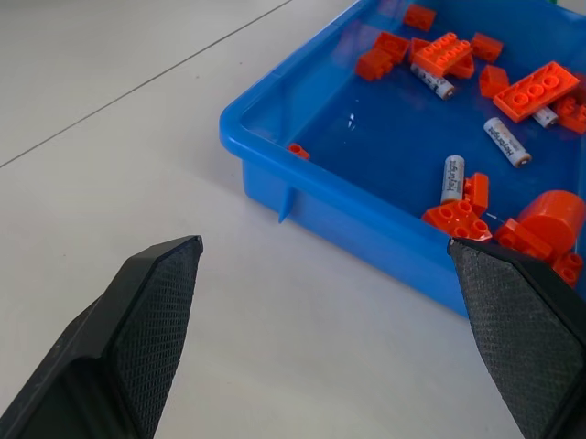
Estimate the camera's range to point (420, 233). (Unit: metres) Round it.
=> 0.16 metres
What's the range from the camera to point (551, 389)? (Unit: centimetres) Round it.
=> 6 centimetres
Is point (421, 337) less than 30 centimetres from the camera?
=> Yes
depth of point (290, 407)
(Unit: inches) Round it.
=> 6 inches
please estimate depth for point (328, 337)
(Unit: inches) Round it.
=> 7 inches
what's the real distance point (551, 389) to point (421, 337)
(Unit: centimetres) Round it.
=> 13 centimetres
